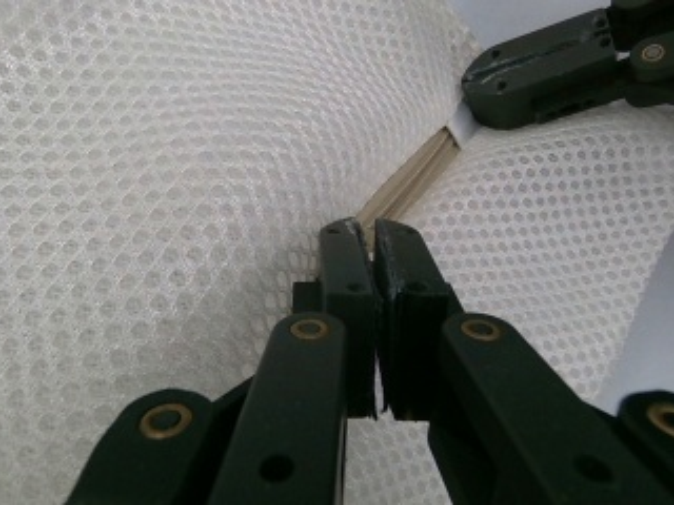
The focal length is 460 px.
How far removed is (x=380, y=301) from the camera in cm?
8.4

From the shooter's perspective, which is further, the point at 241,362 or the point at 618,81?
the point at 618,81

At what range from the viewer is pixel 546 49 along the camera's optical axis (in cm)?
13.5

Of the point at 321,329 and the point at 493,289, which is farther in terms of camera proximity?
the point at 493,289

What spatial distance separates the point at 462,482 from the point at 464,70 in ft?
0.443

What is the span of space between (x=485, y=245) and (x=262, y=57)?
84 mm

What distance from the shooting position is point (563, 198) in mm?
137

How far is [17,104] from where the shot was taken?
103 millimetres

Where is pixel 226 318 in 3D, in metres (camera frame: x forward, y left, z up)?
(0.098, 0.024, -0.014)

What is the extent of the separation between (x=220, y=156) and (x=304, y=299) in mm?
37

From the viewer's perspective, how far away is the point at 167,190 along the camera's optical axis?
94 mm

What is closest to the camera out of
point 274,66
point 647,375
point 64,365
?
point 64,365

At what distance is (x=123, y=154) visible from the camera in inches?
3.69

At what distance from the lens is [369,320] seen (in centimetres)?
7.8

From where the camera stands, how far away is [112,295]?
8.7 cm

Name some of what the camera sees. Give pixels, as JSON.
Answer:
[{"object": "mesh bag", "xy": [87, 211]}]

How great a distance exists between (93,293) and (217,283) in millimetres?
24

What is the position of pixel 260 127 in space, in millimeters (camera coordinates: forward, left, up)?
(123, 21, 34)
